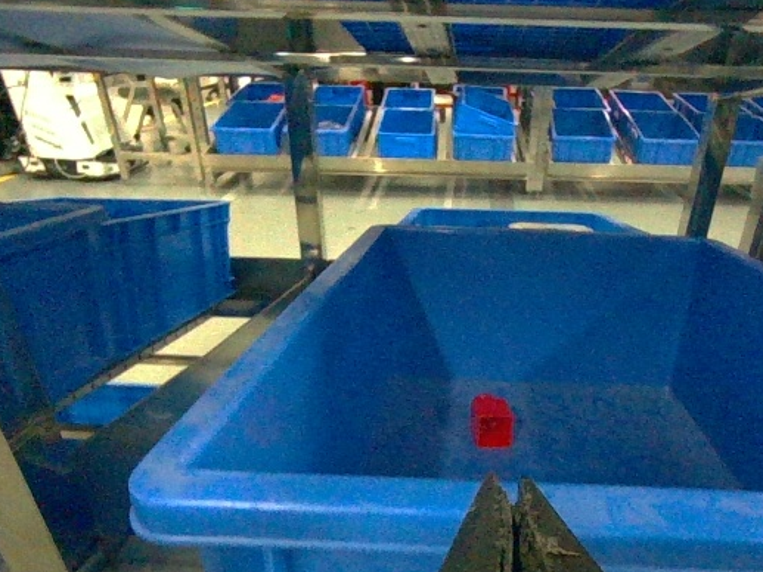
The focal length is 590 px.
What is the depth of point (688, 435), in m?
0.563
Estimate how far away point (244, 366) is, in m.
0.259
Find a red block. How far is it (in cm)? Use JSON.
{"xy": [493, 420], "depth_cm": 53.2}
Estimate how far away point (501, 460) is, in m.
0.523
